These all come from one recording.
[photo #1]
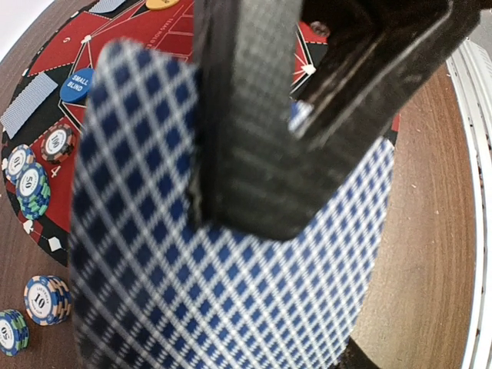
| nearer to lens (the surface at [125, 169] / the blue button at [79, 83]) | the surface at [125, 169] |
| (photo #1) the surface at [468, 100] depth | 24.1 cm |
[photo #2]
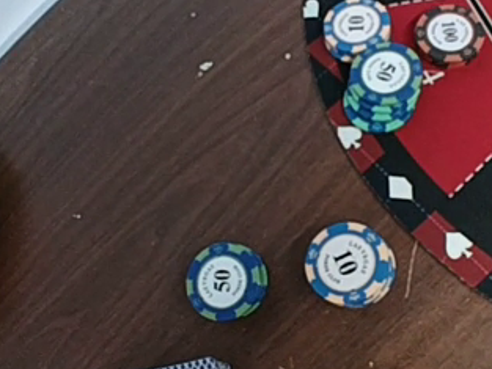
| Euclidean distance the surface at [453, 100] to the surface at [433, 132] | 2.3 cm |
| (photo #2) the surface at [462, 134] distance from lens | 26.2 cm |
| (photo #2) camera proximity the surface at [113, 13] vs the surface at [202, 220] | the surface at [202, 220] |
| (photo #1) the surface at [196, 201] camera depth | 3.8 cm |
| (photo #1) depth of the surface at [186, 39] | 24.6 cm |
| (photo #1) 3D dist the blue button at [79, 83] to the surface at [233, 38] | 28.6 cm |
